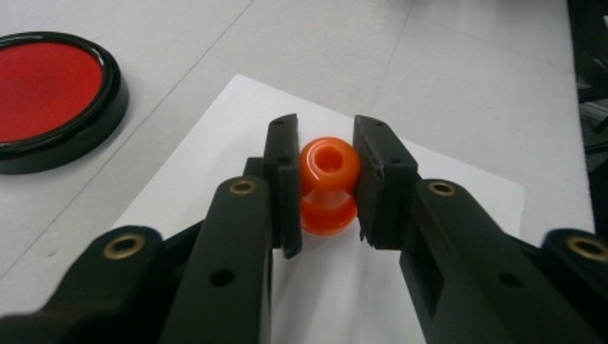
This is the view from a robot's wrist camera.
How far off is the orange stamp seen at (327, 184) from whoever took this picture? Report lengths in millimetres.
93 mm.
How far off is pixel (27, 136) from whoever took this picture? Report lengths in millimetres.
114 mm.
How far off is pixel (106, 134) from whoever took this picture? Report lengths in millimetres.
130 mm.
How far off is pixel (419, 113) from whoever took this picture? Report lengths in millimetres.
158 mm.
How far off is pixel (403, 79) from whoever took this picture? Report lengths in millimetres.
170 mm.
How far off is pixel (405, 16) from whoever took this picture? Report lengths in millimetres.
201 mm.
